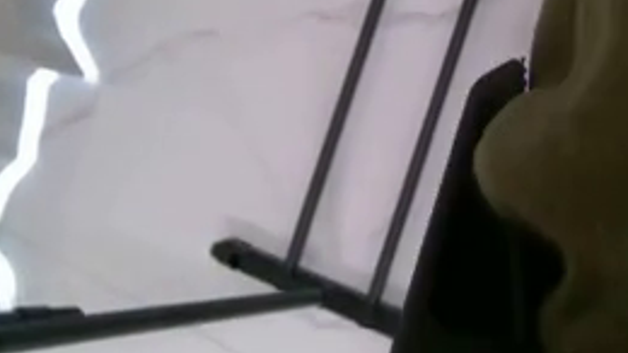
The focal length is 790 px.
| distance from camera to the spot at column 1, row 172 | 1.5 m |
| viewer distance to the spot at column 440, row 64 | 1.1 m |
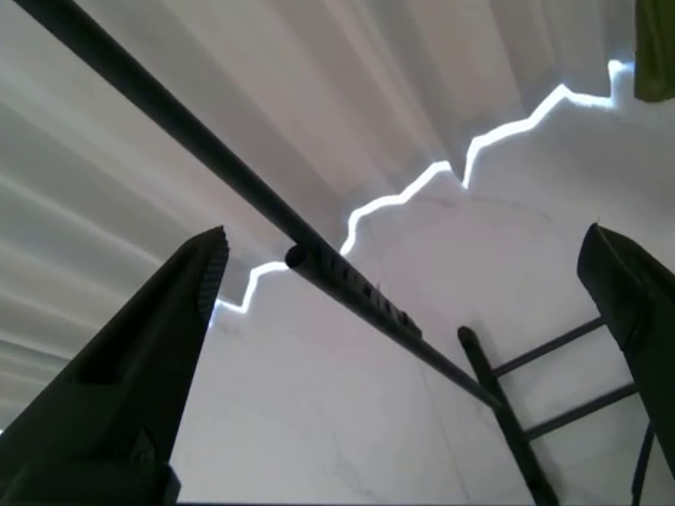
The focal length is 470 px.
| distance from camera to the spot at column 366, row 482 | 1.1 m |
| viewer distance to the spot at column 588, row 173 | 1.1 m |
